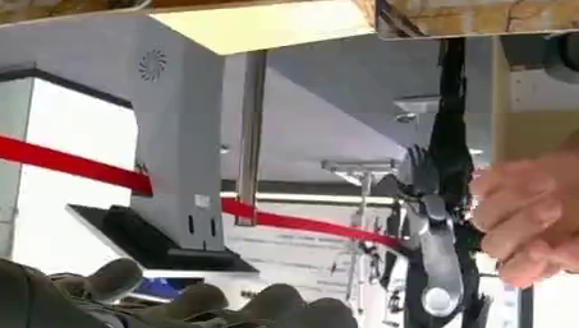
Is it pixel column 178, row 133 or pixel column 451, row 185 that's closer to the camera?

Pixel column 178, row 133

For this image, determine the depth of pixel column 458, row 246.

Around 1.80 m

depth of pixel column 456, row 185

Around 1.93 m

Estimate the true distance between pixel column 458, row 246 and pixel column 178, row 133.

Around 0.96 m

